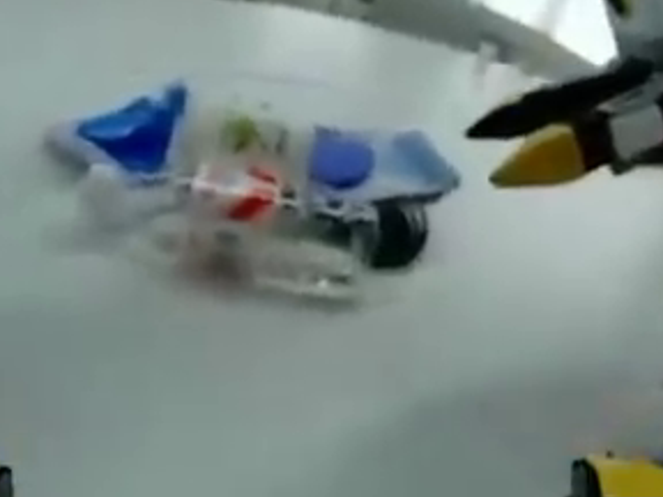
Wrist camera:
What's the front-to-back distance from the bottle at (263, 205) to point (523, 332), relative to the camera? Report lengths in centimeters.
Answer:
Point (523, 332) sits 7.6 cm further back.
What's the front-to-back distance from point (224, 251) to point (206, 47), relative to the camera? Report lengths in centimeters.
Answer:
Point (206, 47) sits 39.5 cm further back.
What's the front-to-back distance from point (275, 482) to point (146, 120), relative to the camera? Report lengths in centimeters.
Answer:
Point (146, 120) sits 16.5 cm further back.
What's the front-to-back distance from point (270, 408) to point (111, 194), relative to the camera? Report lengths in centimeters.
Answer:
Point (111, 194) sits 4.6 cm further back.
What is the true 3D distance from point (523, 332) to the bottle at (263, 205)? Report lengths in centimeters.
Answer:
Straight line: 21.6 cm.
